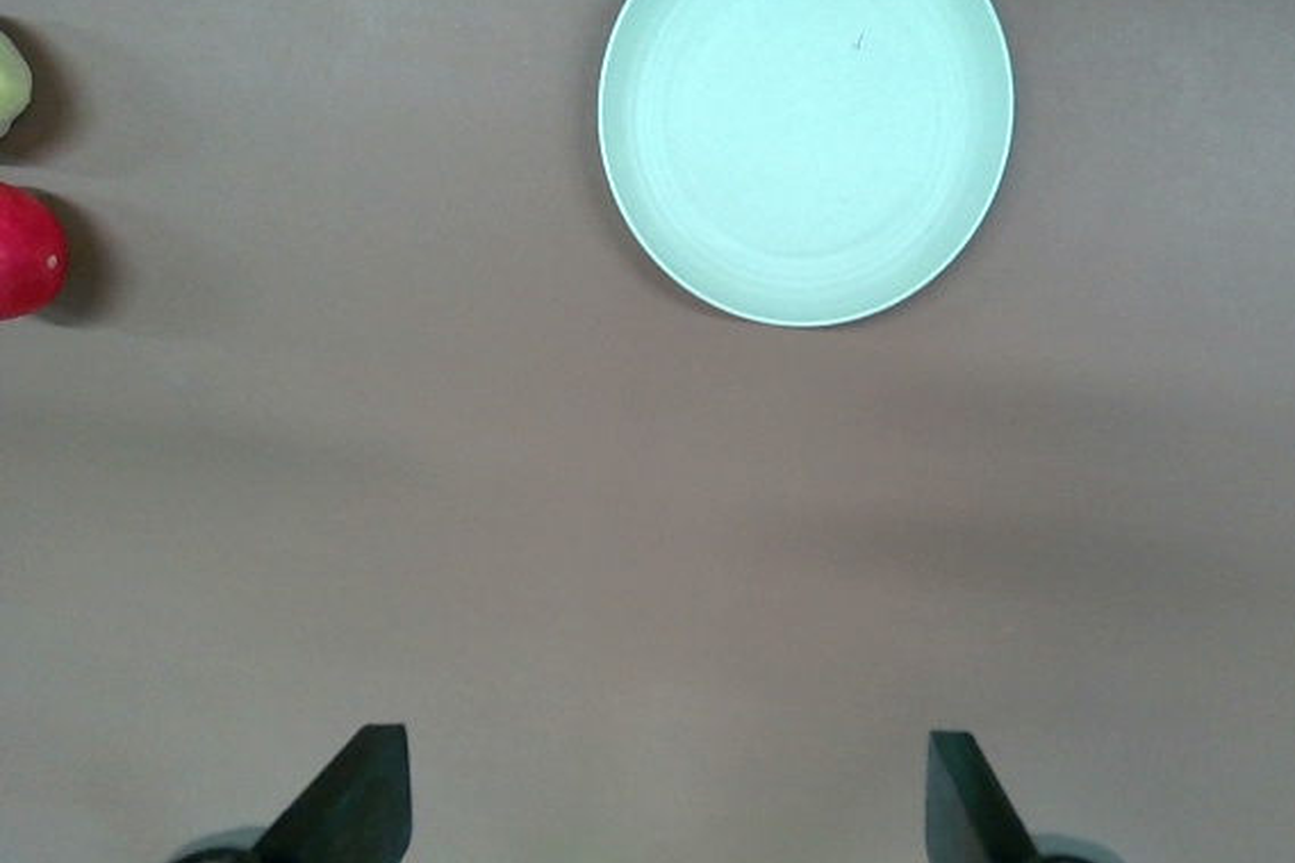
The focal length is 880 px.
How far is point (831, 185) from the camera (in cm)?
50.6
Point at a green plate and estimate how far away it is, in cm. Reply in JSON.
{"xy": [806, 103], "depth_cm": 49.3}
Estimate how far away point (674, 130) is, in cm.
49.4
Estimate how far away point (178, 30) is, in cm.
48.4
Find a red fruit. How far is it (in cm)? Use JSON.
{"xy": [23, 251], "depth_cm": 47.2}
